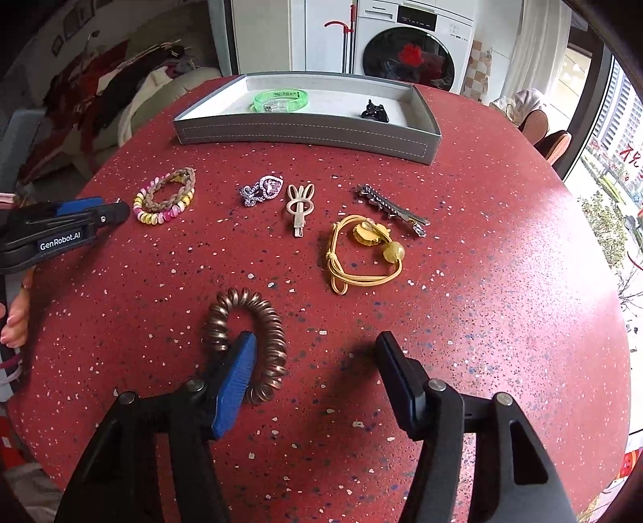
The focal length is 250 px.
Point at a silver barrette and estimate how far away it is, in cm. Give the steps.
Location: (266, 189)
Edges: (242, 197), (283, 182)
Apparent size = √((283 - 242)² + (197 - 182)²) = 44 px
Physical size ≈ 3.3 cm
Distance = focal length · physical size / apparent size = 250 · 3.3 / 44 = 18.8 cm
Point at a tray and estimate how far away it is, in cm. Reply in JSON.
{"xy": [224, 117], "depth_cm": 20.6}
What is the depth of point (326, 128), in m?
0.207
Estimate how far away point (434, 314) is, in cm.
13.4
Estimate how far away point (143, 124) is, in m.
0.724
